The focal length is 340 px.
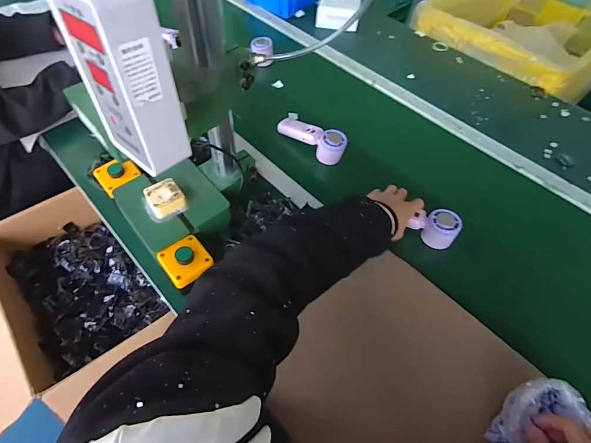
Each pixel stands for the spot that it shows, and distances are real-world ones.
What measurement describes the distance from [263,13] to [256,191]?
761mm

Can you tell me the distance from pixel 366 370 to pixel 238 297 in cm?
30.9

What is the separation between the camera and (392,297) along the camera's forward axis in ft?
1.824

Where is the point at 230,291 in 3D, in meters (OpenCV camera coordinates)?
(-0.062, 0.065, 0.318)

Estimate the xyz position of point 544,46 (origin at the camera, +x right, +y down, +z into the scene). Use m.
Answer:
(0.953, -0.675, 1.374)

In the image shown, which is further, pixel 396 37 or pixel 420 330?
pixel 396 37

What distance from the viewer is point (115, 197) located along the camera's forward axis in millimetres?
610

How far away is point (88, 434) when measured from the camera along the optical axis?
174 millimetres

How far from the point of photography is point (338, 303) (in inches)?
21.92

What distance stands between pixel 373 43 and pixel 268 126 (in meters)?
0.427

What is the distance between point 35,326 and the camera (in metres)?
0.770

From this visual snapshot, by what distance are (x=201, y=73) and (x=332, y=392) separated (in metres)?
0.491

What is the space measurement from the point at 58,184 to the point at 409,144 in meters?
1.012

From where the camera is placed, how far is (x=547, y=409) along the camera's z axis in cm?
46.2

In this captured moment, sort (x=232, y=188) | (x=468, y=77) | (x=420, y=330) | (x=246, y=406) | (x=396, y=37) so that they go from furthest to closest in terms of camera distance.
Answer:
(x=396, y=37) → (x=468, y=77) → (x=232, y=188) → (x=420, y=330) → (x=246, y=406)

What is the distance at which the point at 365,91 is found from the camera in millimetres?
934

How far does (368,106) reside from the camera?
3.084 feet

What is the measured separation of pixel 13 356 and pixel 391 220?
29.40 inches

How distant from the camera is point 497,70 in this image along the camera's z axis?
1.007 metres

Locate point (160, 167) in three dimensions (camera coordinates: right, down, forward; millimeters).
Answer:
(-132, -52, 329)

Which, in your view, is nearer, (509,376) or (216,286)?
(216,286)

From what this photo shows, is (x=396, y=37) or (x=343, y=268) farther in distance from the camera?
(x=396, y=37)

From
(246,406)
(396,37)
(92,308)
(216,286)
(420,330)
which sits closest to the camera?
(246,406)
